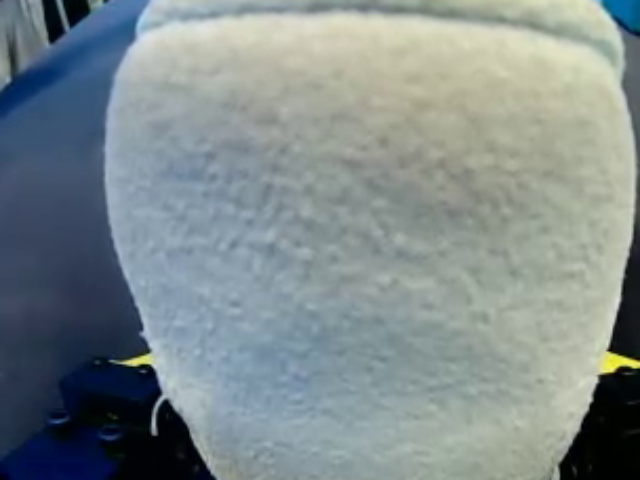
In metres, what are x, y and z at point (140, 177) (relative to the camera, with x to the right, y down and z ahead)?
(-0.022, -0.007, 0.051)

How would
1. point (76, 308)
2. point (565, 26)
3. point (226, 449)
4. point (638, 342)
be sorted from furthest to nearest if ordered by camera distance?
point (76, 308), point (638, 342), point (226, 449), point (565, 26)

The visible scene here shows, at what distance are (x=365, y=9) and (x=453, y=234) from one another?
2.6 centimetres

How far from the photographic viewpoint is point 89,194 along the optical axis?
218mm

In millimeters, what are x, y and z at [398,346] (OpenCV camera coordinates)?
(9, 12, 49)

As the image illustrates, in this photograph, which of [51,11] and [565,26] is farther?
[51,11]

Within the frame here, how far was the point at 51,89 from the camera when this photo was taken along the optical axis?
34.3cm

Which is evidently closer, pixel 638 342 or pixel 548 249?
pixel 548 249

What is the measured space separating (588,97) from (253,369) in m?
0.051

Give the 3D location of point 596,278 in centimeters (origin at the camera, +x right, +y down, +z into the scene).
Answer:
(3.4, 0.6, 4.7)

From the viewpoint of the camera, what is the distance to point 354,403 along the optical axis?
53 millimetres

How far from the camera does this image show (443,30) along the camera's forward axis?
0.134 ft

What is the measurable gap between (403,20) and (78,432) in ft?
0.270

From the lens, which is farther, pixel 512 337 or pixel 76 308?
pixel 76 308

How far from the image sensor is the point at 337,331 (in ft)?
0.163

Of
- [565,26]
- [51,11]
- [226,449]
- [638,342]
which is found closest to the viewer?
[565,26]

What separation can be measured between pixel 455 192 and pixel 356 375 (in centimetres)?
2.4

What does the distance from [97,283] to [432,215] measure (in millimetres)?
170

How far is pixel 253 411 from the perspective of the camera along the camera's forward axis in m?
0.058

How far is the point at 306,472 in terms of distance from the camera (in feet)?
0.193

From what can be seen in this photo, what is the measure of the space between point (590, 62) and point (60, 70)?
47.4 cm

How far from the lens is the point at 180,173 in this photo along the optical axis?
49mm

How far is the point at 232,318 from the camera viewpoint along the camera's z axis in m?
0.053
